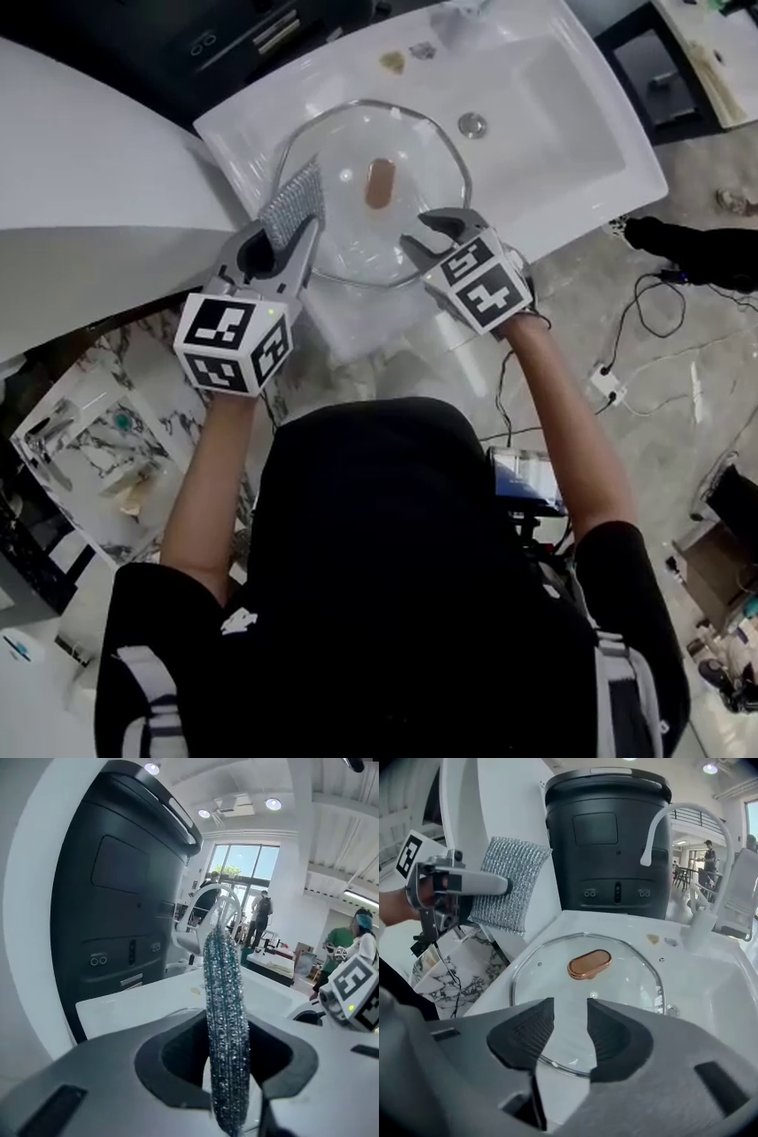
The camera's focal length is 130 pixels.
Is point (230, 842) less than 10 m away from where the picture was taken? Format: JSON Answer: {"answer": true}
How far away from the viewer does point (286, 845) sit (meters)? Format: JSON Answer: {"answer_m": 3.19}
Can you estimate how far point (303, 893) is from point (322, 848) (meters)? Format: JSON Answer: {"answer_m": 2.34}
